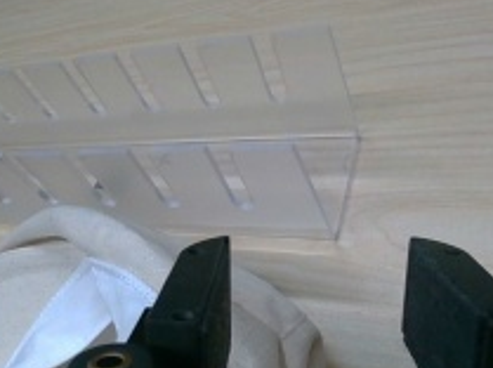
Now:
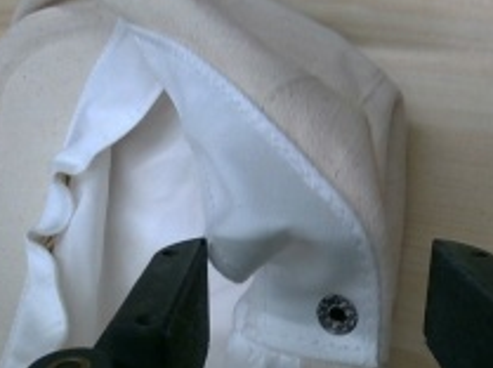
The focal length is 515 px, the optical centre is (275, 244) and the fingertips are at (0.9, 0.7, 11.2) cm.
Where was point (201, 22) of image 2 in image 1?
[149, 256]
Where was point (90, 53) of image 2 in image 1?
[52, 286]
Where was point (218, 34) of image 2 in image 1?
[161, 265]
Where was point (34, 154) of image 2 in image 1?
out of view
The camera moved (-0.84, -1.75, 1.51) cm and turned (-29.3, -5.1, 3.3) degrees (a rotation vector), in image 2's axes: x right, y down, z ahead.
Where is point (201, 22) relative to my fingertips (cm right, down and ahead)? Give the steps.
In image 1: (149, 256)
Lens distortion: small
Without the rotation = (149, 256) rotated by (29.3, 5.1, -3.3) degrees = (178, -20)
Shift in y = -20 - 22 = -42 px
Pixels from centre = -20 - 244 = -264 px
Depth = (focal length * move down - pixels from centre * move ahead) / shift = (515 * (-1.75) - (-264) * 1.51) / (-42) = (-901.25 - (-398.64)) / (-42) = -502.61 / (-42) = 12.0 cm
Right of the camera = (x - centre x) * depth / focal length = (201 - 275) * 12.0 / 515 = -1.7 cm
Down from the camera = (y - centre y) * depth / focal length = (22 - 244) * 12.0 / 515 = -5.2 cm
Offset = (right, down, depth) - fingertips = (-1.7, -5.2, 12.0) - (0.9, 0.7, 11.2) = (-2.6, -5.9, 0.8) cm
Between the fingers? no
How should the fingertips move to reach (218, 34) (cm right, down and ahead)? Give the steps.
In image 1: (161, 265)
Lens distortion: small
Without the rotation = (161, 265) rotated by (29.3, 5.1, -3.3) degrees = (192, -10)
Shift in y = -10 - 34 = -44 px
Pixels from centre = -10 - 244 = -254 px
Depth = (focal length * move down - pixels from centre * move ahead) / shift = (515 * (-1.75) - (-254) * 1.51) / (-44) = (-901.25 - (-383.54)) / (-44) = -517.71 / (-44) = 11.8 cm
Right of the camera = (x - centre x) * depth / focal length = (218 - 275) * 11.8 / 515 = -1.3 cm
Down from the camera = (y - centre y) * depth / focal length = (34 - 244) * 11.8 / 515 = -4.8 cm
Offset = (right, down, depth) - fingertips = (-1.3, -4.8, 11.8) - (0.9, 0.7, 11.2) = (-2.2, -5.5, 0.6) cm
Between the fingers? no
